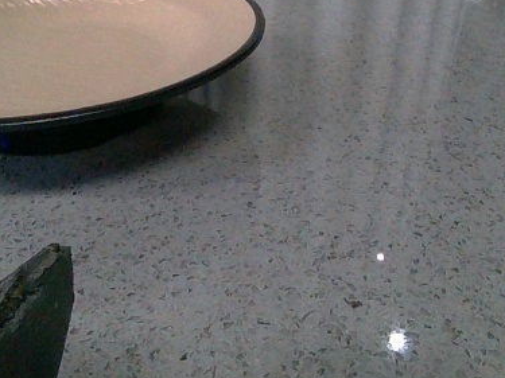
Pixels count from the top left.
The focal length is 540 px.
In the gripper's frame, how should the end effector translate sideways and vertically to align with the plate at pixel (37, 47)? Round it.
Left 0.13 m / down 0.04 m
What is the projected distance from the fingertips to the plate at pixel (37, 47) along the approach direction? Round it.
About 0.23 m
